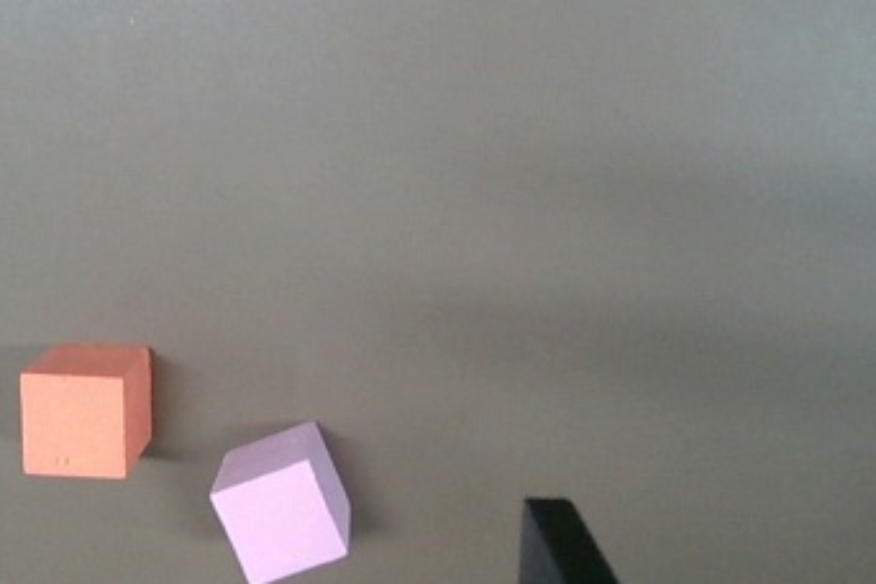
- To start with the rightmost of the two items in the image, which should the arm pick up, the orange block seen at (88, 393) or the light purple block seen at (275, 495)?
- the light purple block
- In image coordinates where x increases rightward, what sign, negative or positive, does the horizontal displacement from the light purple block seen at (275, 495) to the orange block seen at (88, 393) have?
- negative
